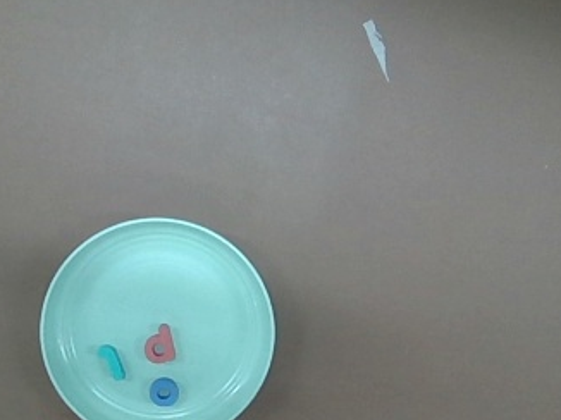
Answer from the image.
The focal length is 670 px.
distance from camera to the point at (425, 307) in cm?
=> 60.4 cm
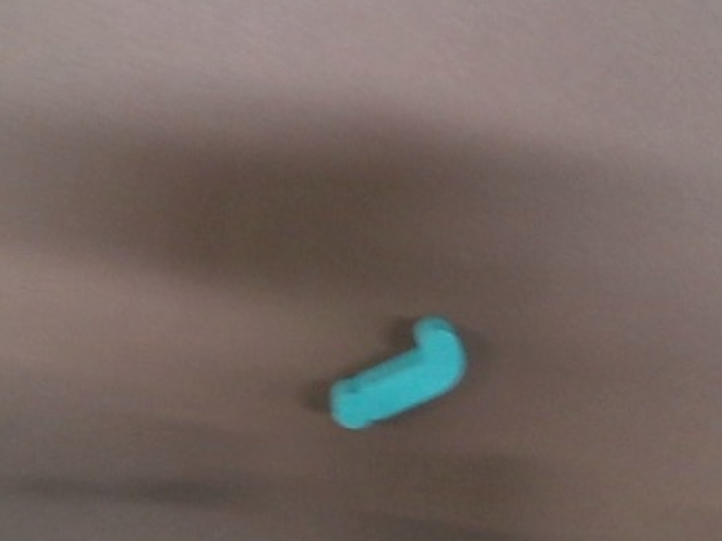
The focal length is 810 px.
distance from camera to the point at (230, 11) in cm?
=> 16.3 cm
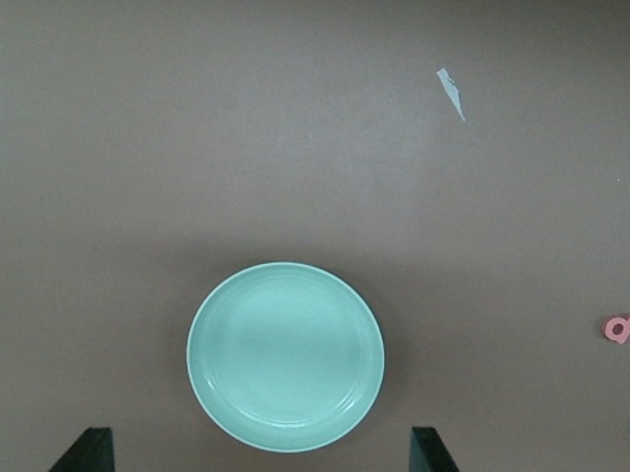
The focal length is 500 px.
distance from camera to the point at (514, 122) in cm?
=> 49.3 cm
